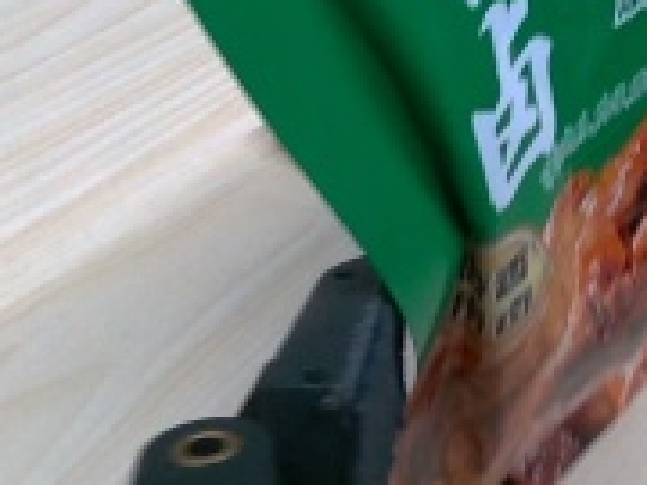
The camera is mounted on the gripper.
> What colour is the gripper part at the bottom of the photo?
The gripper part is black.
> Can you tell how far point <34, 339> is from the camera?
22.0 centimeters
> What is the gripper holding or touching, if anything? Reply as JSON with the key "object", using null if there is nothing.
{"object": "green food packet"}
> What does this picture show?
It shows a close-up of a green food packet with white lettering and a picture of reddish-brown food, next to a dark gripper finger above a pale wood-grain surface.
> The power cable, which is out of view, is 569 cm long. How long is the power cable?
The power cable is 569 cm long.
